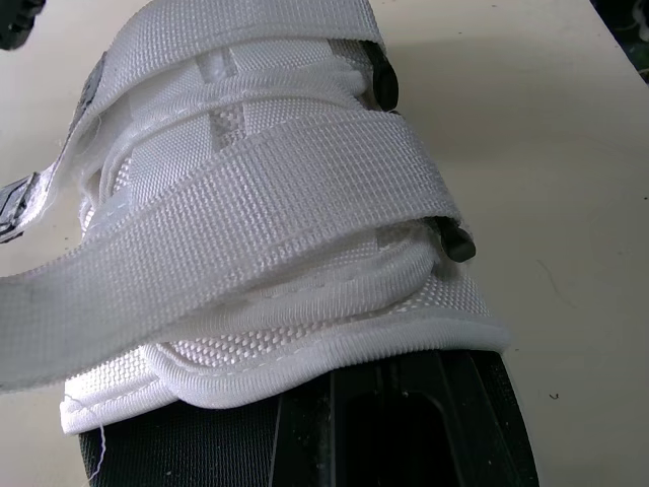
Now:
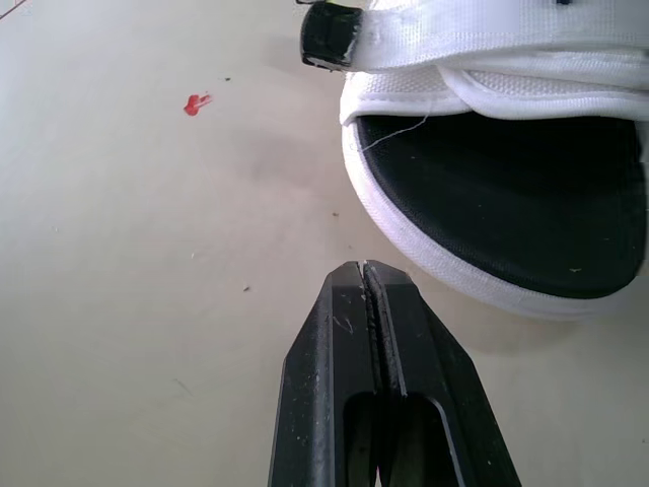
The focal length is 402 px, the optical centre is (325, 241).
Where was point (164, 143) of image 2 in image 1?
out of view
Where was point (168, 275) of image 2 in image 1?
out of view
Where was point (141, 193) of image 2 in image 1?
out of view
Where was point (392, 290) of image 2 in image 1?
on the gripper
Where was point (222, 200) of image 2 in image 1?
out of view
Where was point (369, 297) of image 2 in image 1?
on the gripper
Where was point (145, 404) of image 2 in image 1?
out of view
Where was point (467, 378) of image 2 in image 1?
on the gripper
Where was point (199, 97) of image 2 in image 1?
out of view
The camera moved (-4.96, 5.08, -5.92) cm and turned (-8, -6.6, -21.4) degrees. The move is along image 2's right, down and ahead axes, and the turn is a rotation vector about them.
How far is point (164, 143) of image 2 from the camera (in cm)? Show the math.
In image 1: out of view, so can't triangulate
Depth by eye: about 17.2 cm
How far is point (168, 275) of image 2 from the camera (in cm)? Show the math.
In image 1: out of view, so can't triangulate
Depth by eye: about 13.9 cm
